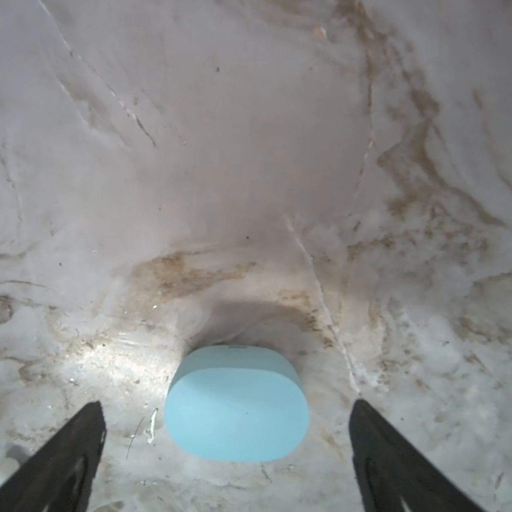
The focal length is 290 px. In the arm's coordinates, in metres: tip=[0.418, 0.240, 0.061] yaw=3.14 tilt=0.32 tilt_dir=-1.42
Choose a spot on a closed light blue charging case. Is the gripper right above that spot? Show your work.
Closed light blue charging case: pixel (235, 405)
Where the gripper would land: (231, 386)
Gap right in the picture ≈ 0.001 m
Gap up in the picture ≈ -0.007 m
Picture right, in the arm's axes = (cos(yaw), sin(yaw)) = (cos(3.14), sin(3.14)) = (-1.000, 0.002)
Picture up, in the arm's axes = (-sin(yaw), cos(yaw)) = (-0.002, -1.000)
Move = gap right × picture right + gap up × picture up = 0.001 × (-1.000, 0.002) + (-0.007) × (-0.002, -1.000) = (-0.001, 0.007) m
New position = tip + move = (0.418, 0.240) + (-0.001, 0.007) = (0.417, 0.247) m
Length of the move = √((-0.001)² + 0.007²) = 0.007 m
Lined up (within 0.02 m)? 0.007 < 0.02, so yes
